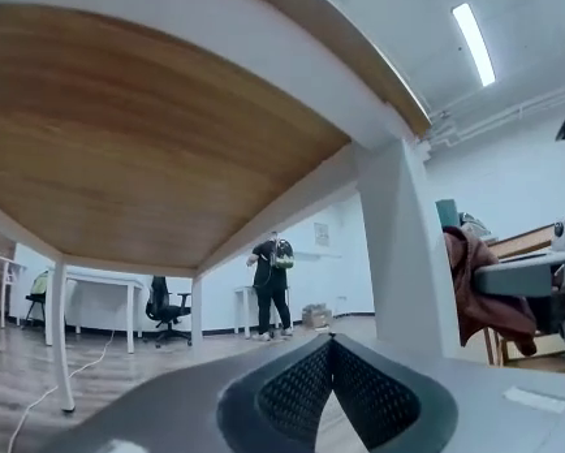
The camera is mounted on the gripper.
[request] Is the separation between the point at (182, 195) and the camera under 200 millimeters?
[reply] nope
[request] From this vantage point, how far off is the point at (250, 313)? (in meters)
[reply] 3.158 meters
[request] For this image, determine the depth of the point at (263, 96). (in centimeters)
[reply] 16.4 centimeters
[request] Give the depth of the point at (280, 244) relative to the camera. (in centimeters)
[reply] 273.7 centimeters
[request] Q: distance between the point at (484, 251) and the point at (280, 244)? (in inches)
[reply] 103.4 inches
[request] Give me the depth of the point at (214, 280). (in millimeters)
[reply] 3110 millimeters
